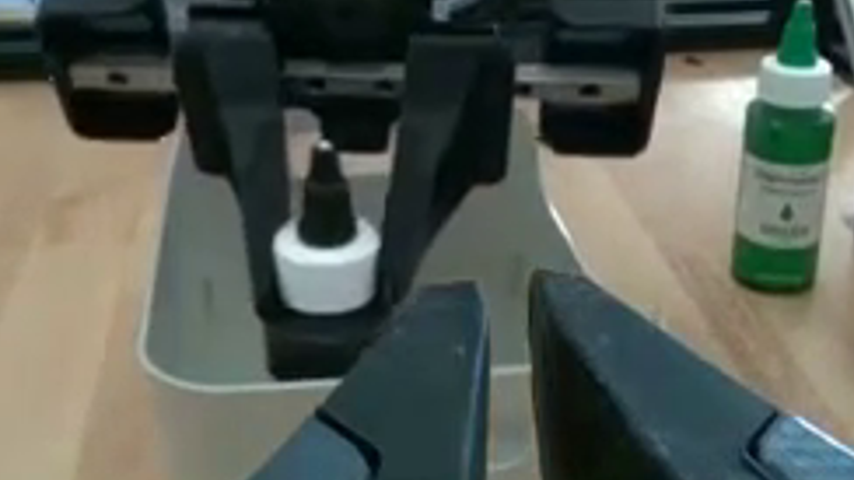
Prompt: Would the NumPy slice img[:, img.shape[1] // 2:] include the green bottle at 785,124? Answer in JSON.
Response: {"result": "yes"}

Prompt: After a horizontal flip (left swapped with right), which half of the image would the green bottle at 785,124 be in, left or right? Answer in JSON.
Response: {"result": "left"}

